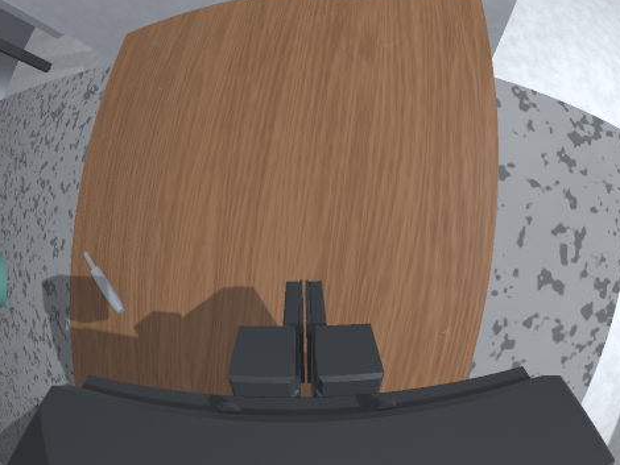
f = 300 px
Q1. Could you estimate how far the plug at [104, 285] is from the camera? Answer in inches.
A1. It's about 6.4in away.

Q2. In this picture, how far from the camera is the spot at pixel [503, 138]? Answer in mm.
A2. About 117mm.

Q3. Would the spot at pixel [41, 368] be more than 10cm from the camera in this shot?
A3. Yes

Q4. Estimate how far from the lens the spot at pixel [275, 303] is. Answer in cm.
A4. The camera is 13.9cm from the spot at pixel [275, 303].

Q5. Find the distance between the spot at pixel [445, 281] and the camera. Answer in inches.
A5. I'd say 4.7in.

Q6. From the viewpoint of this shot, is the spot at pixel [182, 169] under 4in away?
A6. No

